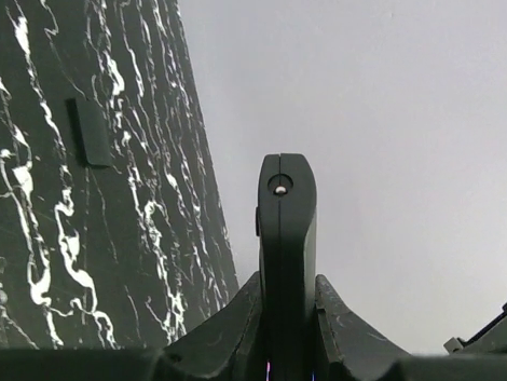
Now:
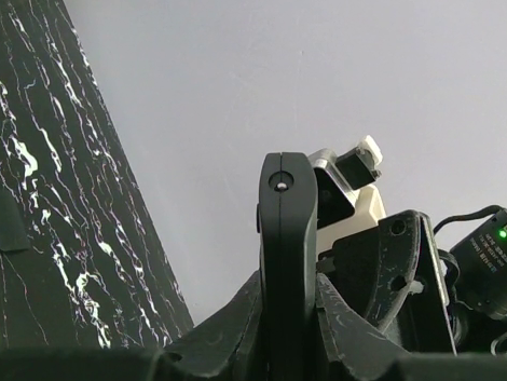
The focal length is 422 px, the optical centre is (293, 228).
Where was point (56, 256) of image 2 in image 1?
[131, 179]
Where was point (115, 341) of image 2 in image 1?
[171, 273]
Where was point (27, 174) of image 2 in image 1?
[115, 93]
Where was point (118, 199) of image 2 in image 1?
[186, 135]
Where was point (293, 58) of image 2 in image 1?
[382, 20]
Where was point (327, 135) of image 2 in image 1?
[401, 106]
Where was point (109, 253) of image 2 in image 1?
[174, 186]
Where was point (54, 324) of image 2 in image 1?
[124, 244]
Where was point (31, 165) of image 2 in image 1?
[119, 85]
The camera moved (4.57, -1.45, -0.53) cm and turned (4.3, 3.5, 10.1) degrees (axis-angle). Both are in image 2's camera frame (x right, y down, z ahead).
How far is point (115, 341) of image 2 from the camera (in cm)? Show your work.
Match in image 1: (171, 273)
Lens distortion: small
Corrected for the turn = (171, 273) rotated by (-4.3, -3.5, -10.1) degrees = (154, 330)
Shift in x = 154 - 115 = 39 px
Pixels from centre = 154 - 293 = -139 px
Depth = (focal length · move right - pixels from centre · move ahead) / shift = (422 · 4.57 - (-139) · (-0.53)) / 39 = (1928.54 - 73.67) / 39 = 1854.87 / 39 = 47.6 cm
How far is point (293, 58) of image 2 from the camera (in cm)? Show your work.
Match in image 1: (382, 20)
Lens distortion: small
Corrected for the turn = (382, 20) rotated by (-4.3, -3.5, -10.1) degrees = (320, 50)
Shift in x = 320 - 293 = 27 px
Pixels from centre = 320 - 293 = 27 px
Depth = (focal length · move right - pixels from centre · move ahead) / shift = (422 · 4.57 - 27 · (-0.53)) / 27 = (1928.54 - (-14.31)) / 27 = 1942.85 / 27 = 72.0 cm
